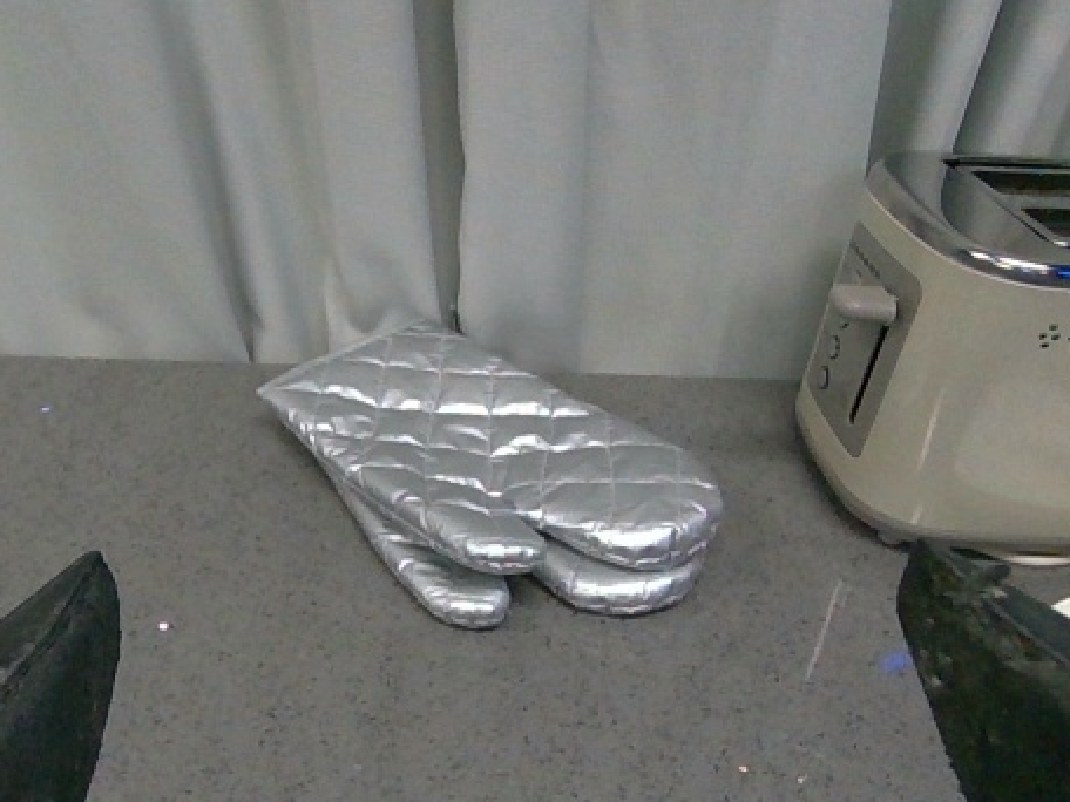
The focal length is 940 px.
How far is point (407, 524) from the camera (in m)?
0.497
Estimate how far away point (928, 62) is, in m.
0.575
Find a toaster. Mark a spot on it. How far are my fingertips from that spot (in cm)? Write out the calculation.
Where the fingertips would meet: at (504, 573), depth ~ 10.2 cm
Toaster: at (982, 390), depth ~ 47.0 cm
Forward = object depth - fingertip depth = 47.0 - 10.2 = 36.8 cm
Right of the fingertips ~ 27.9 cm
Down from the fingertips ~ -2.5 cm
Distance = sqrt(forward**2 + right**2 + down**2) = sqrt(36.8**2 + 27.9**2 + (-2.5)**2) = 46.2 cm
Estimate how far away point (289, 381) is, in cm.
60.9
